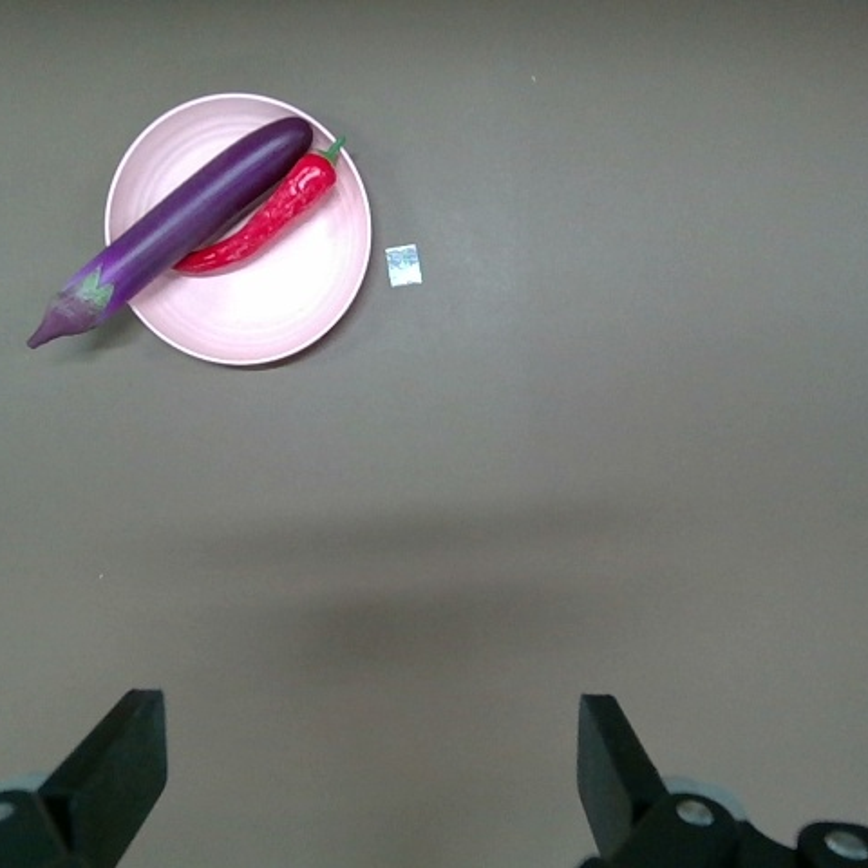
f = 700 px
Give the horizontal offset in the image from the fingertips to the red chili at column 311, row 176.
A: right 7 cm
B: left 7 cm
B

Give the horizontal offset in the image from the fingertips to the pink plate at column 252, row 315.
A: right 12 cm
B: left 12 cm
B

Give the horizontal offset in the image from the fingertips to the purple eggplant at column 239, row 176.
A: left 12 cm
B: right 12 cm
A

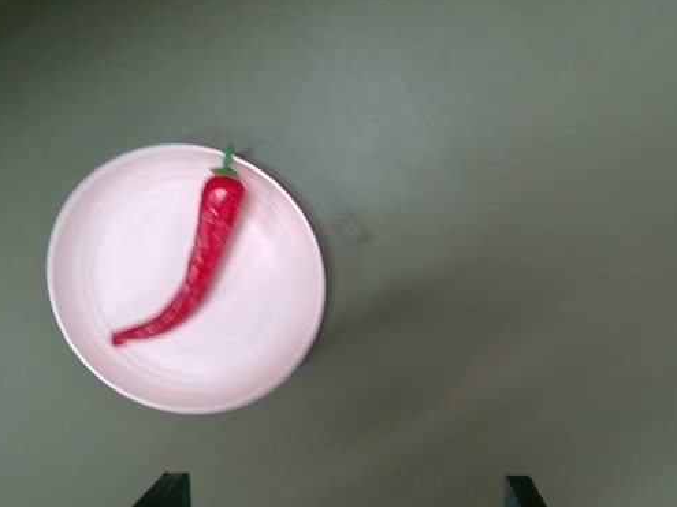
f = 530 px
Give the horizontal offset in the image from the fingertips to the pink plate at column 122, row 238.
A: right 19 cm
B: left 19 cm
B

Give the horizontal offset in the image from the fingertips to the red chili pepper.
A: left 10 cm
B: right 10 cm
A

